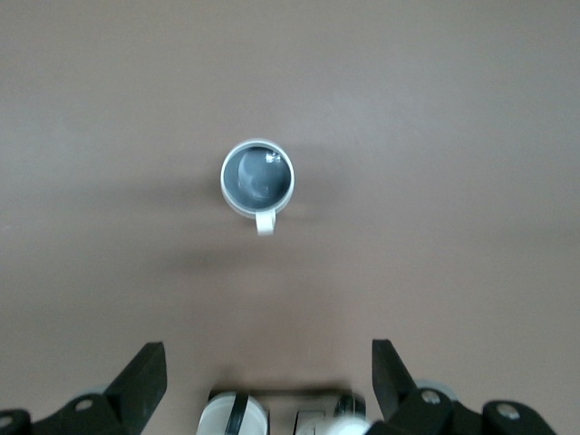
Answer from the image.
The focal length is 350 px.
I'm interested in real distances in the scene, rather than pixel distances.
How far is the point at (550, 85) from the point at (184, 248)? Estimated: 54.0 cm.
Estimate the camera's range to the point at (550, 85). Roughly 45.4 cm.
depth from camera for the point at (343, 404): It's about 51.8 cm away.
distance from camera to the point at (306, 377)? Maybe 53.9 cm.
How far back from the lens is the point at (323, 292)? About 51.2 cm.
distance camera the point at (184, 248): Around 50.2 cm.
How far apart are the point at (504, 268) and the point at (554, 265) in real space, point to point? Roughly 7.2 cm in a straight line.
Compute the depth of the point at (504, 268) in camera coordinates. Somewhere near 50.1 cm.
